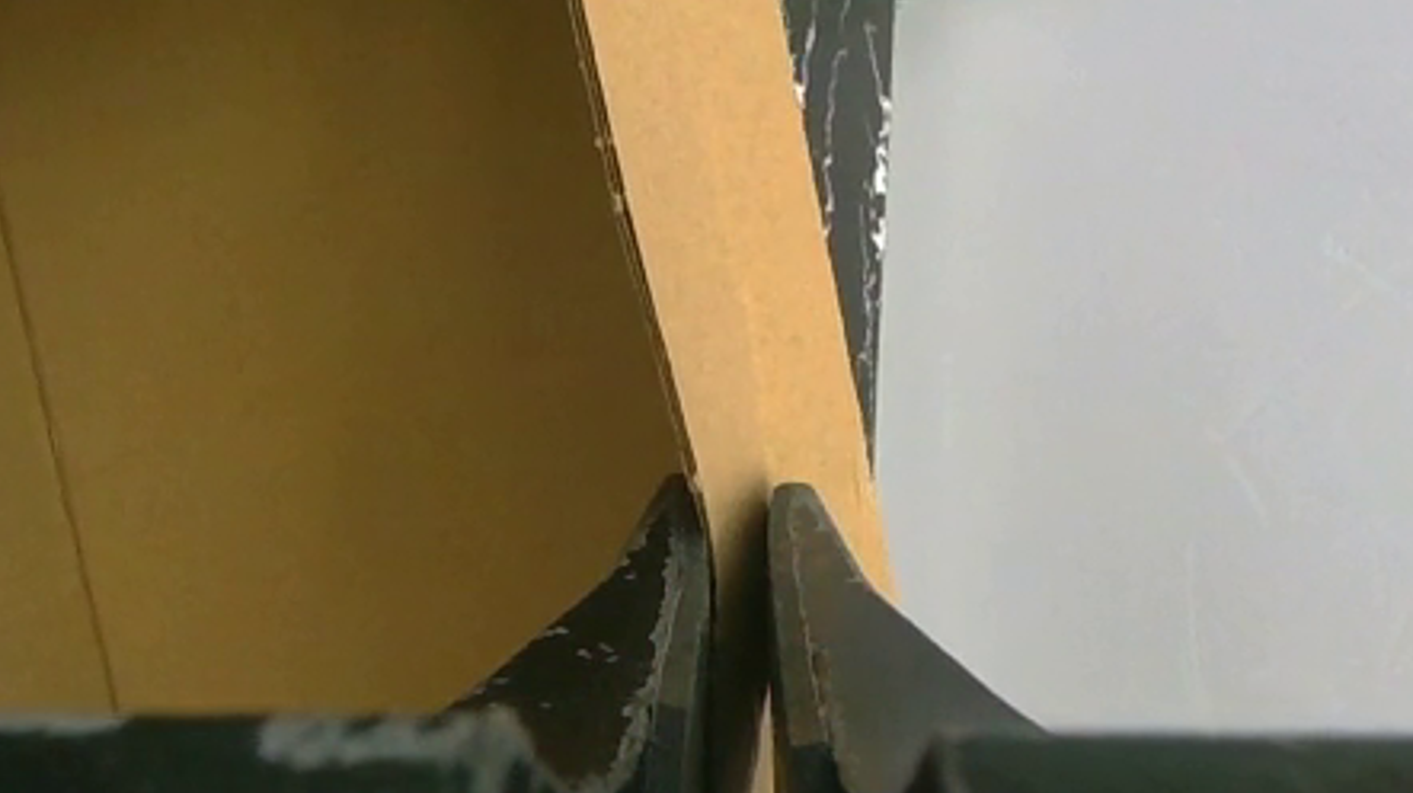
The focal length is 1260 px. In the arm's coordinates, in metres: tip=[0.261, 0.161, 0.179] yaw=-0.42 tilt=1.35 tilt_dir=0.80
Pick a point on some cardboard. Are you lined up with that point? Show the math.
Cardboard: pixel (241, 273)
Going straight down, the gripper lands at: (280, 563)
Offset right in the picture ~ -0.017 m
Offset up in the picture ~ 0.041 m
Picture right, in the arm's axes = (cos(yaw), sin(yaw)) = (cos(-0.42), sin(-0.42)) = (0.913, -0.408)
Picture up, in the arm's axes = (-sin(yaw), cos(yaw)) = (0.408, 0.913)
Move = offset right * picture right + offset up * picture up = -0.017 * (0.913, -0.408) + 0.041 * (0.408, 0.913) = (0.001, 0.044) m
New position = tip + move = (0.261, 0.161) + (0.001, 0.044) = (0.262, 0.205) m
Distance to move = sqrt(0.001**2 + 0.044**2) = 0.044 m
Lined up (within 0.02 m)? 0.044 >= 0.02, so no
